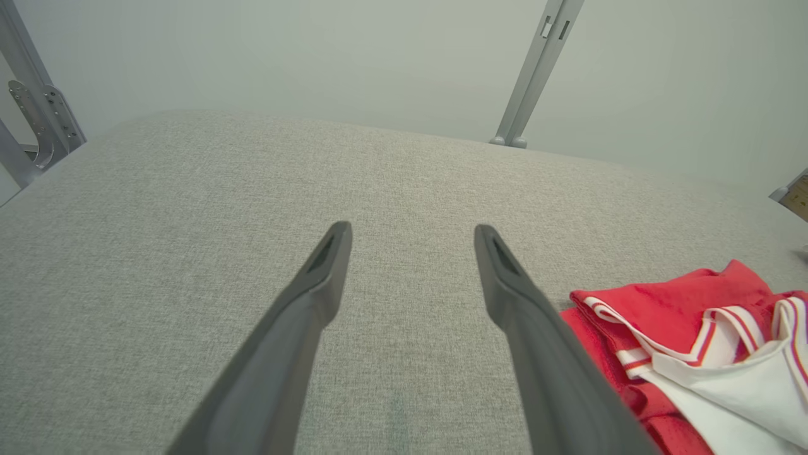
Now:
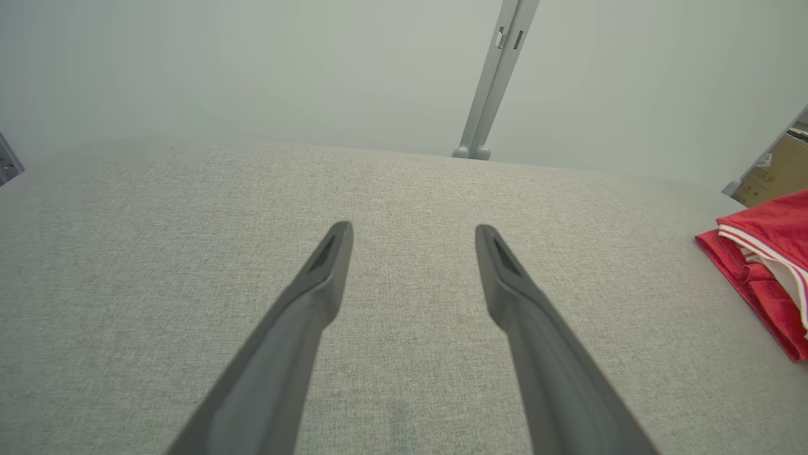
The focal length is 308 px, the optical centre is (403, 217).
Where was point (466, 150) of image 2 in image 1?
[502, 140]
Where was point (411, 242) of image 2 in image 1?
[457, 218]
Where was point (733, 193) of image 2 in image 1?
[780, 200]
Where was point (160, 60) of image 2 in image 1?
[215, 40]
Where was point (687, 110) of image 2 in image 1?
[736, 110]
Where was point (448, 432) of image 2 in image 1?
[494, 388]
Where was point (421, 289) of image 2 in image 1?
[467, 261]
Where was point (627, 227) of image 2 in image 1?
[670, 220]
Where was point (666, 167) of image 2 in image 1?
[709, 170]
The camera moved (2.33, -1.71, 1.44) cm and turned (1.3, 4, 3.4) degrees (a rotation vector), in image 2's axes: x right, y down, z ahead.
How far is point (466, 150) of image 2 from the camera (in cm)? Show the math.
Match in image 1: (502, 140)
Lens distortion: small
Without the rotation = (502, 140) rotated by (-1.3, -4, -3.4) degrees = (474, 144)
Parallax in x = 474 - 466 = 8 px, too small to triangulate
Estimated depth: about 73.0 cm
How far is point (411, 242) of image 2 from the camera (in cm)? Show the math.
Match in image 1: (457, 218)
Lens distortion: small
Without the rotation = (457, 218) rotated by (-1.3, -4, -3.4) degrees = (435, 222)
Parallax in x = 435 - 411 = 24 px
Pixels from centre = 435 - 403 = 32 px
Depth = (focal length * move right - pixels from centre * move ahead) / parallax = (308 * 2.33 - 32 * 1.44) / 24 = (717.64 - 46.08) / 24 = 671.56 / 24 = 28.0 cm
